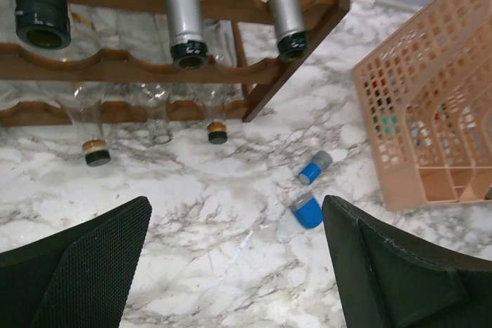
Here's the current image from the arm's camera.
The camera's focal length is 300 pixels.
To push the wine rack located at 1,62 off the nearer of the photo's left and right edges, which side of it do I poke, right or left?

Right.

To get the wine rack located at 1,62 out of the picture by the shortest sideways route, do I slide it right or left?

Left.

